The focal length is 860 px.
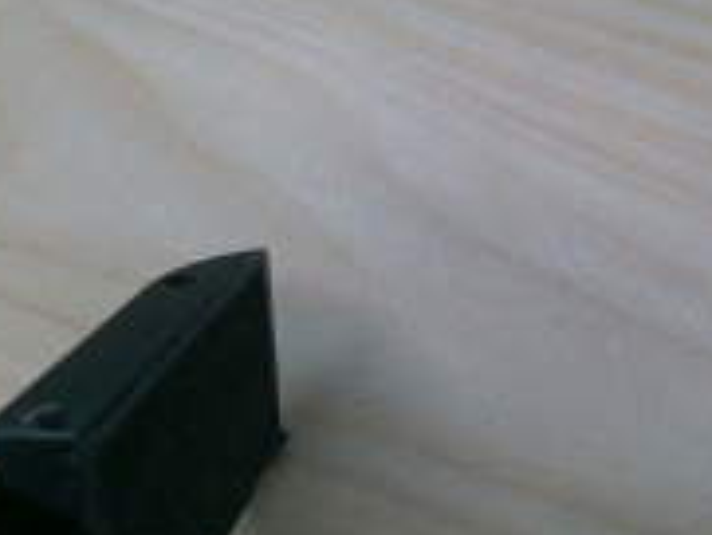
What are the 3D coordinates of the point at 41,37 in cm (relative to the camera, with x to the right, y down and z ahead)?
(-4.7, -3.6, 14.3)

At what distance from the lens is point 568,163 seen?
11.6cm

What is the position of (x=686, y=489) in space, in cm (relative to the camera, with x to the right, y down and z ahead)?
(3.8, 2.6, 9.4)

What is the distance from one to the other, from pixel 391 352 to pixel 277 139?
3.7cm

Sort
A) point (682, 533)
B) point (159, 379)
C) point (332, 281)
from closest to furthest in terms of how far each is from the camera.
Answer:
point (159, 379) → point (682, 533) → point (332, 281)

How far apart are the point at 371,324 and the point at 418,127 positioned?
0.031m

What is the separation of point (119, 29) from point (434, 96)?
0.051 metres

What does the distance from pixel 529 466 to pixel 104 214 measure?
2.64 inches

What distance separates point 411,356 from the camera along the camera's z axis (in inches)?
4.23

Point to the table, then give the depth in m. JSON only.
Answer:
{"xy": [481, 1], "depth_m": 0.132}

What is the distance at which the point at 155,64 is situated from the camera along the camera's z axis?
0.448 feet

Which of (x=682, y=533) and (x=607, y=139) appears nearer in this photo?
(x=682, y=533)

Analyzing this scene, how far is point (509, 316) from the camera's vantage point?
0.107 m

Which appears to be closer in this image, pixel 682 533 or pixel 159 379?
pixel 159 379

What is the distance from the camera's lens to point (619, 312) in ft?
0.344

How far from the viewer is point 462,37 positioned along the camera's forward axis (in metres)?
0.130

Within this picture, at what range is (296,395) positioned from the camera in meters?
0.108

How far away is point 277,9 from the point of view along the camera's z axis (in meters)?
0.138
